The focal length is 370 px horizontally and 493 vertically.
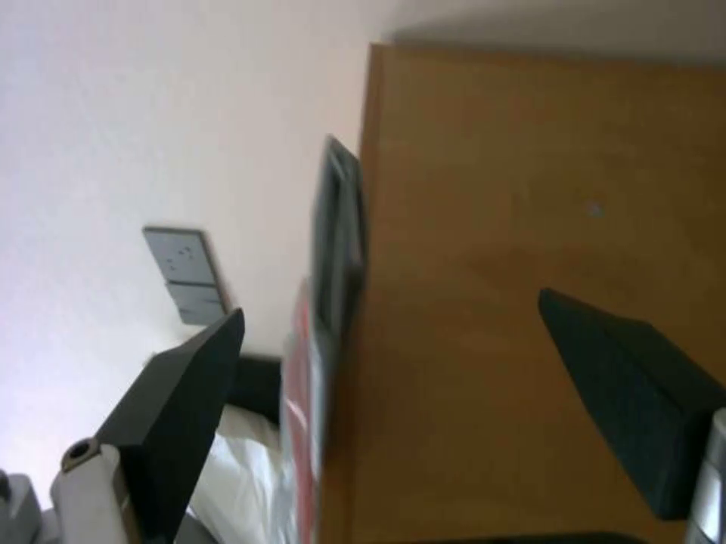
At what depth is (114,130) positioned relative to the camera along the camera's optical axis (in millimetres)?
427

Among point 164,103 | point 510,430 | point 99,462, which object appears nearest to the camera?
point 99,462

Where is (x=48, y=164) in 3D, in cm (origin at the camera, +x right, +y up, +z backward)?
(-40.2, 10.5, -46.5)

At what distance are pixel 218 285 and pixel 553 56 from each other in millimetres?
503

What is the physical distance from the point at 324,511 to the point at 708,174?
317 mm

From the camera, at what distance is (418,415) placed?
0.172m

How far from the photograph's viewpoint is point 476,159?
10.55 inches

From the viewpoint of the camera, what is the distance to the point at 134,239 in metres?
0.537

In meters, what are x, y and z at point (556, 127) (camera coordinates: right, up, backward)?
(0.152, 0.087, -0.290)

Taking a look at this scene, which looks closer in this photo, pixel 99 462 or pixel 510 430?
pixel 99 462

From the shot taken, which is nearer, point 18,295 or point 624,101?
point 624,101

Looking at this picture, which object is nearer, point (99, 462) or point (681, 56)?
point (99, 462)

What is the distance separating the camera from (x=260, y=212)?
1.596 feet

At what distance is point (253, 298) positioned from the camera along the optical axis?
1.963 feet

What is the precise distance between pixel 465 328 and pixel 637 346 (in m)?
0.109

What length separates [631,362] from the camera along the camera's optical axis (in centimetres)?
8.5

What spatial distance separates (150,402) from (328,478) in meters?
0.093

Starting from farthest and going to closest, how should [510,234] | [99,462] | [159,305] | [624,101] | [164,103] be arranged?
[159,305]
[164,103]
[624,101]
[510,234]
[99,462]

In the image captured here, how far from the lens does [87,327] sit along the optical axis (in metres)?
0.690

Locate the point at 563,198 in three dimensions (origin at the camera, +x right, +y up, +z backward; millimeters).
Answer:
(136, 39, -249)

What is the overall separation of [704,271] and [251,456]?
628 millimetres

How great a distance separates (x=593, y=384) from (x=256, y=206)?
440 millimetres

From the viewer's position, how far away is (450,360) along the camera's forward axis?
0.187 m
